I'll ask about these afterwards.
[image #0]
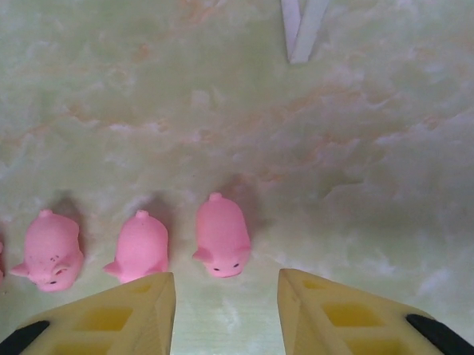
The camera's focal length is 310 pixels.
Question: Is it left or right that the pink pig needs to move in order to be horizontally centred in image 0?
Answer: Right

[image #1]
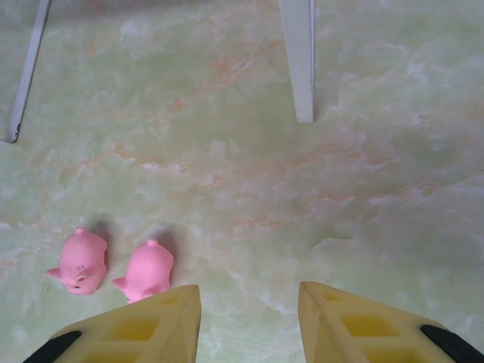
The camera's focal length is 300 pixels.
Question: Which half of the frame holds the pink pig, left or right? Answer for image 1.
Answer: Left

